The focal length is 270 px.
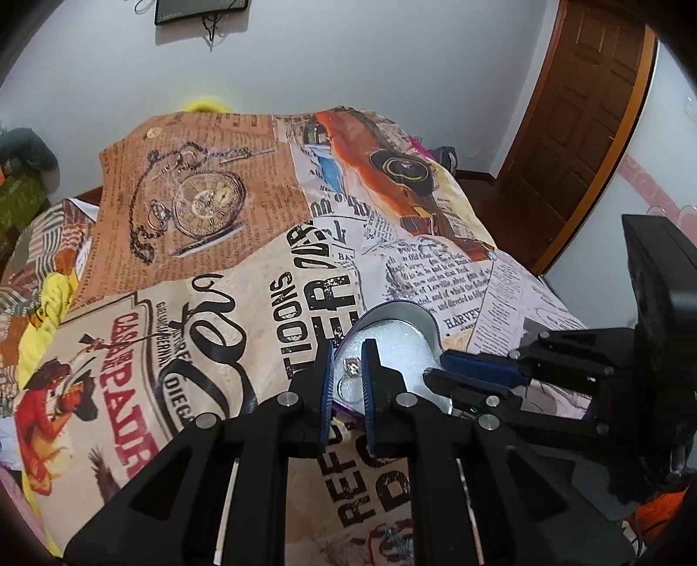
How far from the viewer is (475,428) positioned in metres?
0.063

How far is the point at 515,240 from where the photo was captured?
1471 millimetres

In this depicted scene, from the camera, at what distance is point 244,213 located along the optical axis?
0.374m

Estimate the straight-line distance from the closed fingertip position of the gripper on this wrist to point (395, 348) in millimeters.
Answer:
66

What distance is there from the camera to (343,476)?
0.133m

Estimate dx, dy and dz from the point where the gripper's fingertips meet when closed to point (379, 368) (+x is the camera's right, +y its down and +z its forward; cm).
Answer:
(1.2, -0.1, -3.3)

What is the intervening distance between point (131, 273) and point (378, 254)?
0.354 m

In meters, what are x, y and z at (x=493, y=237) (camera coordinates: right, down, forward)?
(0.876, -0.260, 1.443)

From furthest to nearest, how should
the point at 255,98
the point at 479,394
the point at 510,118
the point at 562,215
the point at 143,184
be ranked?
the point at 510,118 > the point at 562,215 > the point at 255,98 > the point at 143,184 > the point at 479,394

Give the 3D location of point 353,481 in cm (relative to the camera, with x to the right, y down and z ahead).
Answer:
(0.3, 12.5, 13.2)

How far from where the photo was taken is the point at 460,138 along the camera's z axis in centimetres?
155.3

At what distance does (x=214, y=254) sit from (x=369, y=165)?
1.258ft

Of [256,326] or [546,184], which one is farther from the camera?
[546,184]

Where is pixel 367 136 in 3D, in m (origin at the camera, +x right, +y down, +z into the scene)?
(0.043, -0.350, 0.585)

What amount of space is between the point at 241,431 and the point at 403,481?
0.137 metres

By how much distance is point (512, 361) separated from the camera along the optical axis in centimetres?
13.1

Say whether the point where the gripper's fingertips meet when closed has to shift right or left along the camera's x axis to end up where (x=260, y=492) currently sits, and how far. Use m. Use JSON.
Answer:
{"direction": "left", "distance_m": 0.019}

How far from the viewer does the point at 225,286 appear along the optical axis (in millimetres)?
249

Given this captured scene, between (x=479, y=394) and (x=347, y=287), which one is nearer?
(x=479, y=394)

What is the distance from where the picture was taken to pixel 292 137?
1.868 feet

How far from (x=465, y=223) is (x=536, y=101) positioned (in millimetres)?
1726

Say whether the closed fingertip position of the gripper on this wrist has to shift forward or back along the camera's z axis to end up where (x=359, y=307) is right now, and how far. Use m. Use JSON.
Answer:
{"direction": "forward", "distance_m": 0.094}

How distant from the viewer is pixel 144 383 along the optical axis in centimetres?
14.8

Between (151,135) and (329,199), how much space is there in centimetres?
37.8

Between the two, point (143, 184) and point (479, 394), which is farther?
point (143, 184)

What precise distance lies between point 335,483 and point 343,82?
144.2 cm

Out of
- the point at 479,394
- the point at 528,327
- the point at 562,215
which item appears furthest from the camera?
the point at 562,215
